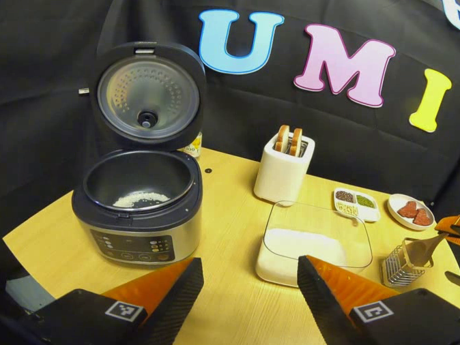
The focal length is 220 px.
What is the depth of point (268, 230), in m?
0.452
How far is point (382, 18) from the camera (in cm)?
49.8
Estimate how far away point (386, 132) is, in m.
0.697
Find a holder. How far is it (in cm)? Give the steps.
Location: (282, 166)
Edge pixels: (260, 162), (305, 173)
Apparent span = √((305 − 260)² + (173 − 162)²) = 46 px
Real span ≈ 11.6 cm
Depth = focal length × real span ÷ apparent span = 220 × 11.6 ÷ 46 = 55.5 cm
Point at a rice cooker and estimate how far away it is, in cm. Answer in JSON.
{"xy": [136, 199], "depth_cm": 42.5}
